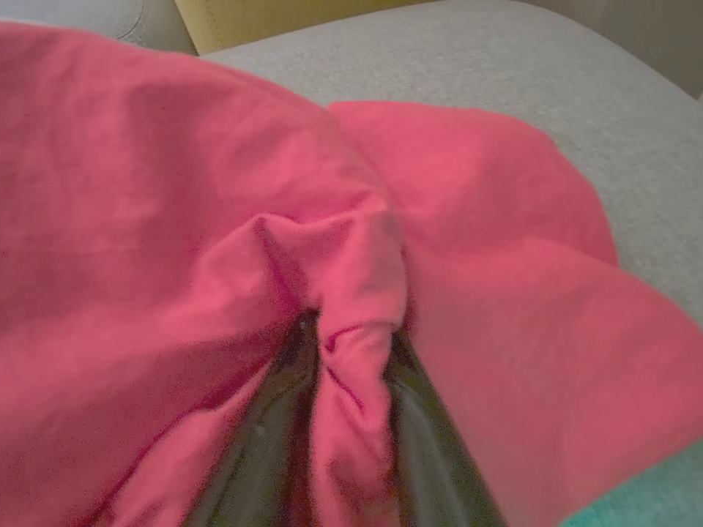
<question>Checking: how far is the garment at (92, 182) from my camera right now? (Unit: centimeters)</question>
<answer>9.5 cm</answer>
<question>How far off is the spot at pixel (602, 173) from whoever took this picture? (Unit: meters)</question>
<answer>0.171 m</answer>
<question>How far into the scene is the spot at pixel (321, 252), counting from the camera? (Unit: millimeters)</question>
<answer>88 mm</answer>
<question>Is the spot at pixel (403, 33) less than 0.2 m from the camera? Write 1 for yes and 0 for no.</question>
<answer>0</answer>
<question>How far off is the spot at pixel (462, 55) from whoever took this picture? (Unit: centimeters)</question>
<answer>24.4 cm</answer>
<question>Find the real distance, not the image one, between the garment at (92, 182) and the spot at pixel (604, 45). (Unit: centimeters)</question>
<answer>31.0 cm</answer>
